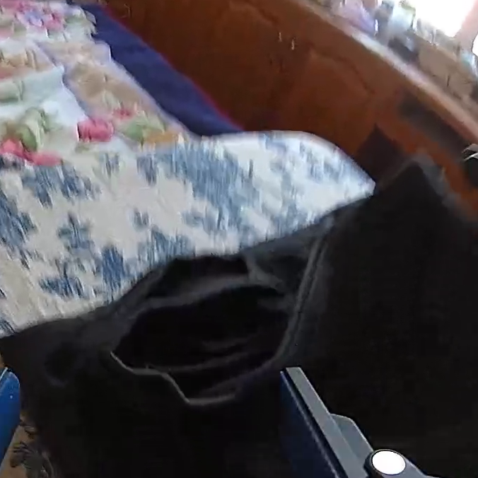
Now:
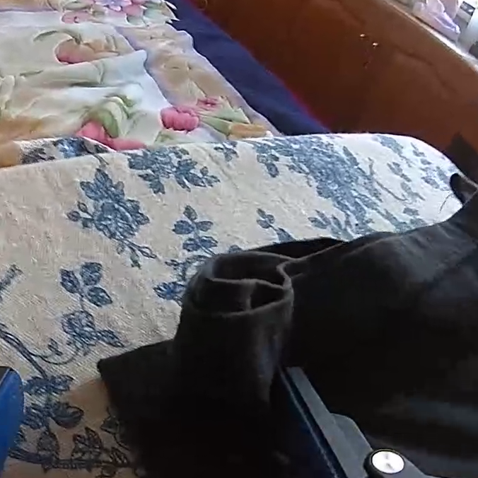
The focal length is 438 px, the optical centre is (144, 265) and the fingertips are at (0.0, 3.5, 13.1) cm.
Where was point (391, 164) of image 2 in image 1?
[273, 163]
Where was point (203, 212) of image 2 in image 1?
[84, 218]
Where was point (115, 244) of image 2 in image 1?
[8, 249]
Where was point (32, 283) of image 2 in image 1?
out of view
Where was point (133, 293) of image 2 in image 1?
[22, 288]
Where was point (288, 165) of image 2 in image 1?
[165, 173]
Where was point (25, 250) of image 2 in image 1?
out of view
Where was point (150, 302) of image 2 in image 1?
[35, 294]
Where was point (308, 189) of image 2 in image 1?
[184, 191]
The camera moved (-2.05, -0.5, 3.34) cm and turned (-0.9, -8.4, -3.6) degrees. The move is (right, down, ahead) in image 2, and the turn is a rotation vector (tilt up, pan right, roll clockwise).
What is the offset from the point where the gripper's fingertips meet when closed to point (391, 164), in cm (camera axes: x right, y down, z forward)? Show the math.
In image 1: (273, 163)
Lens distortion: too large to triangulate
Depth by eye ≈ 24.1 cm
Right of the camera ≈ 15.7 cm
Down from the camera ≈ -6.4 cm
From the fingertips = (right, down, depth) - fingertips = (15.7, -6.4, 24.1) - (0.0, 3.5, 13.1) = (15.7, -9.9, 11.0) cm
Between the fingers? no
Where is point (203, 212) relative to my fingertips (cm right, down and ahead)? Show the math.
In image 1: (84, 218)
Lens distortion: small
Corrected for the turn = (84, 218) rotated by (0.9, 8.4, 3.6) degrees = (152, 210)
Disparity in x = 152 - 203 = -51 px
Pixels from centre = 152 - 144 = 8 px
Depth = (focal length * move right - pixels from centre * move ahead) / disparity = (438 * (-2.05) - 8 * 3.34) / (-51) = (-897.9 - 26.72) / (-51) = -924.62 / (-51) = 18.1 cm
Right of the camera = (x - centre x) * depth / focal length = (203 - 144) * 18.1 / 438 = 2.4 cm
Down from the camera = (y - centre y) * depth / focal length = (212 - 265) * 18.1 / 438 = -2.2 cm
From the fingertips = (right, down, depth) - fingertips = (2.4, -2.2, 18.1) - (0.0, 3.5, 13.1) = (2.4, -5.7, 5.0) cm
Between the fingers? no
